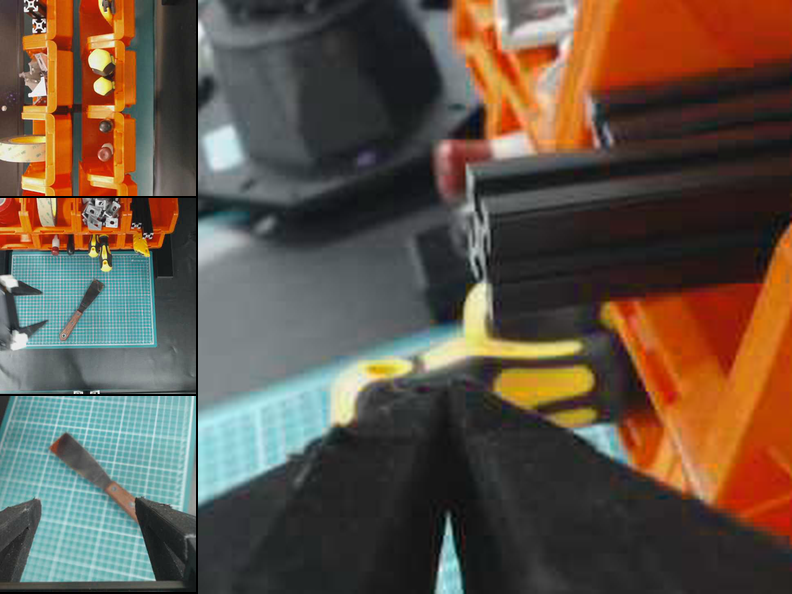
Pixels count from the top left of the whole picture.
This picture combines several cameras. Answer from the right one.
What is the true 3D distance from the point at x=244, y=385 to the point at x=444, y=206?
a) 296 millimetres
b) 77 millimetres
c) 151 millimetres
c) 151 millimetres
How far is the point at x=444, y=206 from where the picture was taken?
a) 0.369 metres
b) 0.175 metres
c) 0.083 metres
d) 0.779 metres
d) 0.779 metres
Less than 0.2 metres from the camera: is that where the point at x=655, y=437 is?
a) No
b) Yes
a) No
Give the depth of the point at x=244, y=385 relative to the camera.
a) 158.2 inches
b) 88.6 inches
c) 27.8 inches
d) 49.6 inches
c) 27.8 inches
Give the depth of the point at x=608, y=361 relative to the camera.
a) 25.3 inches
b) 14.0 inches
b) 14.0 inches
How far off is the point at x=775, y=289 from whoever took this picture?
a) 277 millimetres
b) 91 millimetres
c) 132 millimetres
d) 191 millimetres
d) 191 millimetres
